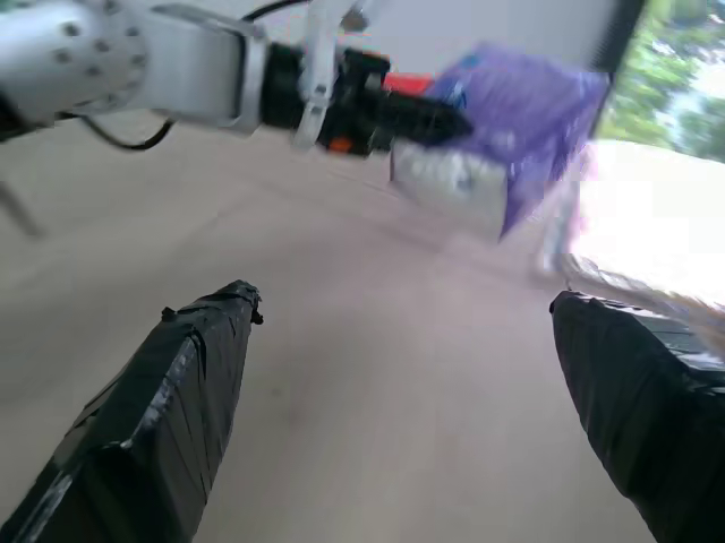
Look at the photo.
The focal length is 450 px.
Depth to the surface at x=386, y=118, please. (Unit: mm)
265 millimetres
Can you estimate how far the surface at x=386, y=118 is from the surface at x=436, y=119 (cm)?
3.0 centimetres
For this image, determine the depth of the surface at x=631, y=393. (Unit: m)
0.071 metres
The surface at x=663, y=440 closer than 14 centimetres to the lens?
yes
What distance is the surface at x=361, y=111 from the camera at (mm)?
262 millimetres
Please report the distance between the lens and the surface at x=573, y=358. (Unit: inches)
3.6 inches
